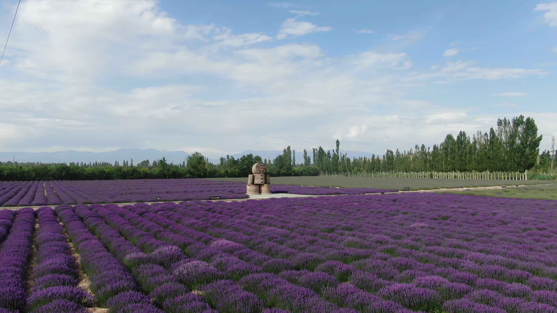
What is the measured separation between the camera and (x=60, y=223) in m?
15.2

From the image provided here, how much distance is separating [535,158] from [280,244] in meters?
75.9

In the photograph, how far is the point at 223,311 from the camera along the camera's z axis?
17.8 feet

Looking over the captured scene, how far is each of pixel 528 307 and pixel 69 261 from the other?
9675 millimetres

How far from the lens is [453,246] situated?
393 inches

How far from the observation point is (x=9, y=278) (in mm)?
6844

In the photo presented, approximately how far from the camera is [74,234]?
11.6 m

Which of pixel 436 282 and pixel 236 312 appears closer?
pixel 236 312

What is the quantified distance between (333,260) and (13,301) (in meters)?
6.59

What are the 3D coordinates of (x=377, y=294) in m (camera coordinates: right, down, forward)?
(1.84, 2.55, 6.14)

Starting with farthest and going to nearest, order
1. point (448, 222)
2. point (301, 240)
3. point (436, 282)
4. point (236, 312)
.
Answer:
point (448, 222) > point (301, 240) > point (436, 282) > point (236, 312)

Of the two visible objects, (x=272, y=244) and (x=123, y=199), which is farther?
(x=123, y=199)

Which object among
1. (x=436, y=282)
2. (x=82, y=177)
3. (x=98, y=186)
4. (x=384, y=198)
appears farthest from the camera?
(x=82, y=177)

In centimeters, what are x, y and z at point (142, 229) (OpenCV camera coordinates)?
(-524, 281, 1283)

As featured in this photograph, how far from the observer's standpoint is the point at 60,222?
51.5 ft

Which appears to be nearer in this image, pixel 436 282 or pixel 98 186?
pixel 436 282

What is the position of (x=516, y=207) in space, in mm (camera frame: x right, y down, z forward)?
(14256, 3055, 19891)

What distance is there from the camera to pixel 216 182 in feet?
184

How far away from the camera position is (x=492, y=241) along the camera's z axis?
1068 centimetres

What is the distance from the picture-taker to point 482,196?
28.0 meters

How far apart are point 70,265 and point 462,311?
8498 mm

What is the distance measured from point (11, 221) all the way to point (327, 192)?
24741 mm

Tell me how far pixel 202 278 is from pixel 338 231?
6.51 meters
